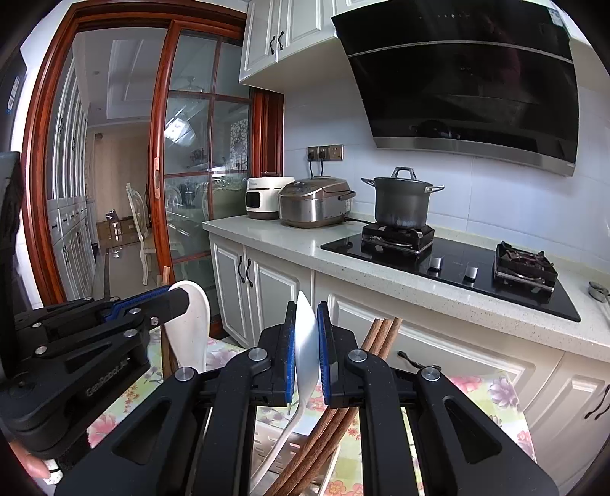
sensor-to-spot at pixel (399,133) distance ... 84 cm
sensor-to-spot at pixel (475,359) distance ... 40 cm
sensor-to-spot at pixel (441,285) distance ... 48 cm
